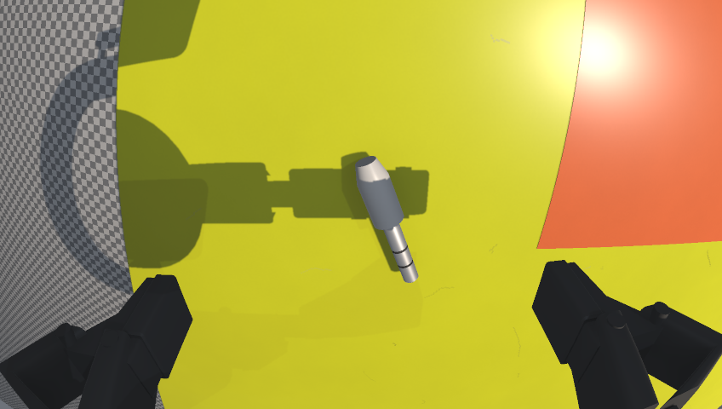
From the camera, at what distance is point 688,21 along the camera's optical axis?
9.1cm

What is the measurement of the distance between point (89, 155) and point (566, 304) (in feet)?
4.04

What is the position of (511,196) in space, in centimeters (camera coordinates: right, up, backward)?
(5.8, 0.3, -13.2)

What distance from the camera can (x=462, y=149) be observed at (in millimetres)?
124

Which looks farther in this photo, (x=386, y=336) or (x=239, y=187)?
(x=386, y=336)

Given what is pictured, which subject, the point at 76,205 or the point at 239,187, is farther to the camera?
the point at 76,205

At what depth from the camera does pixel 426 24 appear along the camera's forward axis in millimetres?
104

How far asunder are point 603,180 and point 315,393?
19.3 centimetres

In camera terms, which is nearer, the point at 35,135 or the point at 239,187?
the point at 239,187

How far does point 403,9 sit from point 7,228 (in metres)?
1.86

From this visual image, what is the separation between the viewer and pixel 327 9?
0.335 feet

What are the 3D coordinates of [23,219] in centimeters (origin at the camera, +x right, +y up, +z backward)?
(-138.9, -6.1, -103.7)

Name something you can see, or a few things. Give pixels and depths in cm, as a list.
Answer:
- plug (385, 211): 12.3 cm

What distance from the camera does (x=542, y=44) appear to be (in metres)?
0.10

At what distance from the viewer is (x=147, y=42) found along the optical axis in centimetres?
10.5

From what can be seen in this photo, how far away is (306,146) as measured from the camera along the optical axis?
125mm

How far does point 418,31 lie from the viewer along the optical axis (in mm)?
105

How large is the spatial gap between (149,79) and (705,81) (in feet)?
0.75
